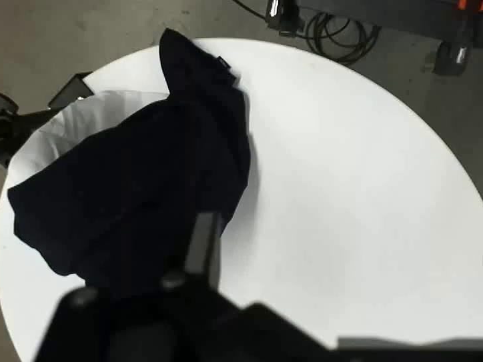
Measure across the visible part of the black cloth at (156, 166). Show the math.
True size ~ 34.0 cm
Edge pixels: (54, 271), (234, 87)
Size in pixels = sqrt((234 - 54)**2 + (271 - 87)**2) = 257 px
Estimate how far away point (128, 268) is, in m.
0.576
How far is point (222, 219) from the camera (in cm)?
65.7
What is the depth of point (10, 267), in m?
0.968
